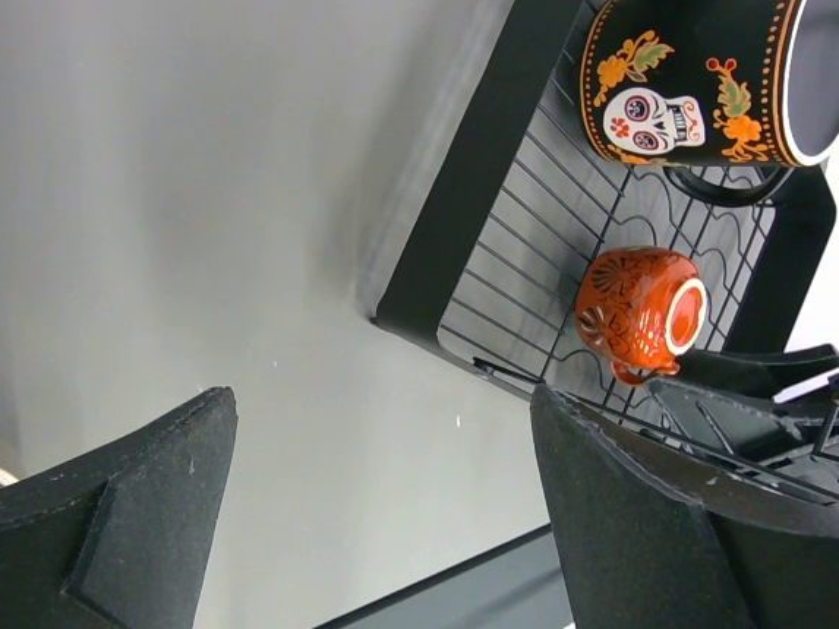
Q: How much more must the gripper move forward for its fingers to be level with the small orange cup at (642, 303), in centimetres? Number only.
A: 15.8
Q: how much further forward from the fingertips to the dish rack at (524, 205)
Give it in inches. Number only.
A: 7.8
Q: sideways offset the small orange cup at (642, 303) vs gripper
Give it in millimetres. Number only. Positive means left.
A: -161
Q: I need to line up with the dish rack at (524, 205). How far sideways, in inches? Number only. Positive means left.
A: -3.4
